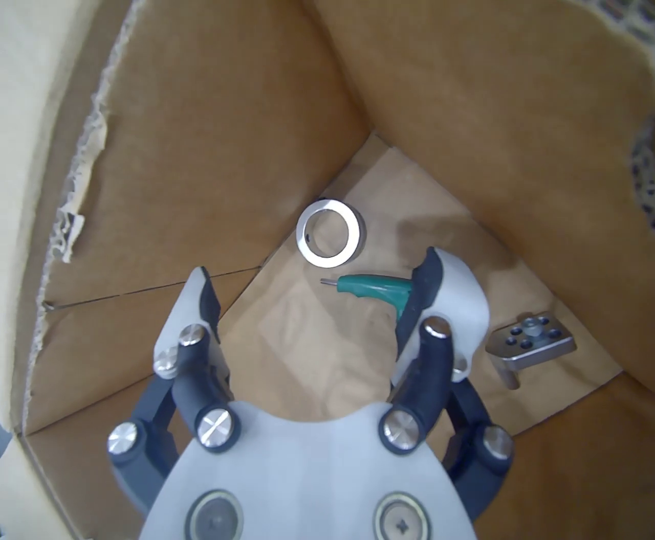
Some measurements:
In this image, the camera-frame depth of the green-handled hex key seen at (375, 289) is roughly 17.2 cm.
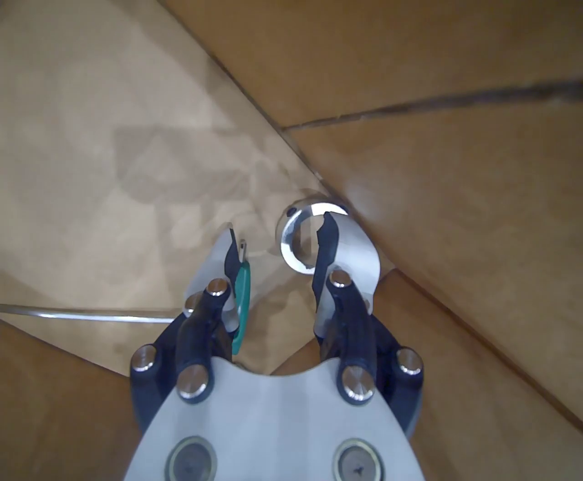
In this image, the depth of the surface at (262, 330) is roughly 18.2 cm.
